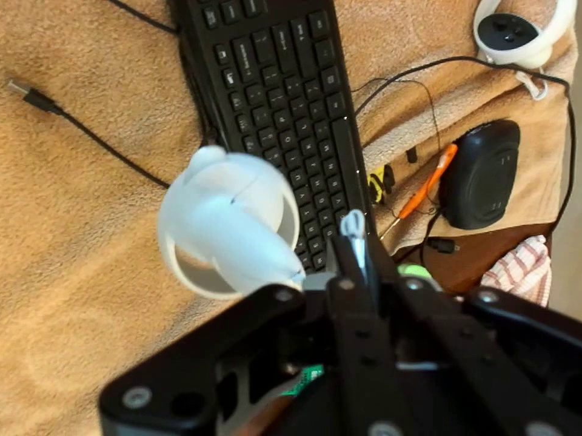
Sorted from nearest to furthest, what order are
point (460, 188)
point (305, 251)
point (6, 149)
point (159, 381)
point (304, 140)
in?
point (159, 381)
point (6, 149)
point (304, 140)
point (305, 251)
point (460, 188)

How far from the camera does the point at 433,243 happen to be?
59.3 centimetres

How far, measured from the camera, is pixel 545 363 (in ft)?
0.351

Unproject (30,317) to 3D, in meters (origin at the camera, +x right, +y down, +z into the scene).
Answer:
(-0.222, 0.084, 0.369)

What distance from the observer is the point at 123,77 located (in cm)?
34.3

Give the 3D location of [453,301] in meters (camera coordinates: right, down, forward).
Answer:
(0.043, 0.023, 0.121)

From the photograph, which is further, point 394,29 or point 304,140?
point 394,29

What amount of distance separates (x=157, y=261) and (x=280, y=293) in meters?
0.318

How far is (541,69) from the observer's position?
0.568m

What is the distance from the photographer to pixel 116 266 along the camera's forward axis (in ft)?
1.293

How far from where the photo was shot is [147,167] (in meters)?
0.378

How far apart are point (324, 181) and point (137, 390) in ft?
1.200

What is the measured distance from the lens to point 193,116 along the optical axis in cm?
37.9

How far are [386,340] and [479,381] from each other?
0.020 meters

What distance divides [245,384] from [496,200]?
1.742 feet

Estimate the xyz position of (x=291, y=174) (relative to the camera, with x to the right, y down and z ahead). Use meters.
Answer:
(0.001, -0.041, 0.411)

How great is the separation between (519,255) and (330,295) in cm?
68.3

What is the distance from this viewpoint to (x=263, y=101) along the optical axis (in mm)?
379

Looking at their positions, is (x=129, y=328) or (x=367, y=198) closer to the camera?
(x=129, y=328)

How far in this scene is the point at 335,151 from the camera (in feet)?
1.422

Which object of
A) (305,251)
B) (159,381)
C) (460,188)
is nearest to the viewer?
(159,381)

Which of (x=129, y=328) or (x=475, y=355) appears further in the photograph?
(x=129, y=328)

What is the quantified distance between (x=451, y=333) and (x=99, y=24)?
1.083 ft
